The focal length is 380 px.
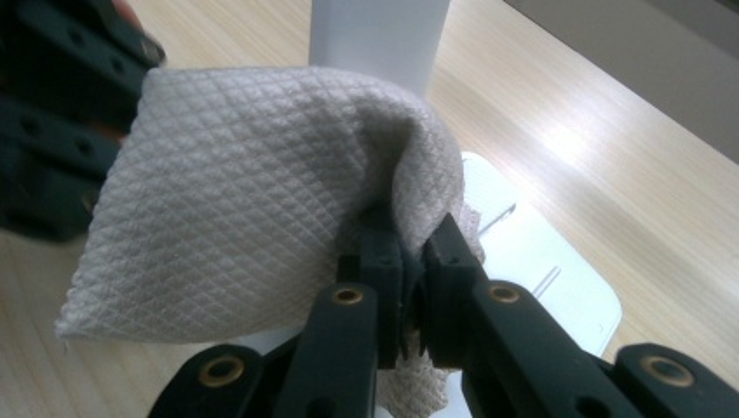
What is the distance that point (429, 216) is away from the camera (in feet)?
0.288

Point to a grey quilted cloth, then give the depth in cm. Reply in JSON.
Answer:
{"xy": [244, 229], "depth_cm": 8.0}

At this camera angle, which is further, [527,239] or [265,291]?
[527,239]

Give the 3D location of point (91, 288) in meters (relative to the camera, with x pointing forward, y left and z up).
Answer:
(0.074, 0.055, -0.016)

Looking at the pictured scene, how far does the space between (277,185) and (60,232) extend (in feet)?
0.200

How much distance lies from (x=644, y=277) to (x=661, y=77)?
1478 millimetres

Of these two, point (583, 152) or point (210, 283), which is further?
point (583, 152)

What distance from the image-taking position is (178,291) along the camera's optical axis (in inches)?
3.11

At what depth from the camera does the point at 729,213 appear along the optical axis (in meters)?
0.329

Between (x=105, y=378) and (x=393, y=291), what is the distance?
0.108 m

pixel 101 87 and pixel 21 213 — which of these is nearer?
pixel 21 213

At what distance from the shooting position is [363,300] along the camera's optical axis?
66mm

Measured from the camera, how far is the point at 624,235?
25.8 cm

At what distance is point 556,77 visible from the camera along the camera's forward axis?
15.30 inches

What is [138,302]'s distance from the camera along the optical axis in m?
0.077

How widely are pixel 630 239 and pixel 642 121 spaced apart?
0.675 feet

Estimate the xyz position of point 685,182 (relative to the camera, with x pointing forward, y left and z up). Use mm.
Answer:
(339, -286, 24)

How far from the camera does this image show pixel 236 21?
26.4cm

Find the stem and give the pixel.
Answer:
(379, 35)
